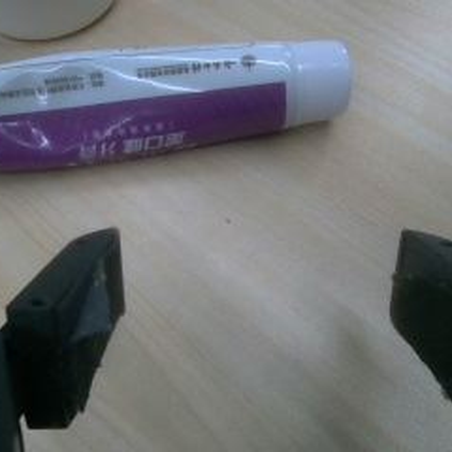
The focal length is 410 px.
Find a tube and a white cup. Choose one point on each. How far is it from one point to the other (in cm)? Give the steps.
Tube: at (104, 106), depth ≈ 13.8 cm
White cup: at (27, 19), depth ≈ 18.5 cm
Difference in the image plane ≈ 7.2 cm
Depth difference = 18.5 − 13.8 = 4.7 cm
Total distance = √(difference in the image plane² + depth difference²) = √(7.2² + 4.7²) = 8.6 cm
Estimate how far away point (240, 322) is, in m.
0.129
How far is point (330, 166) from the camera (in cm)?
15.4
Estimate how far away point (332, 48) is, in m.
0.140
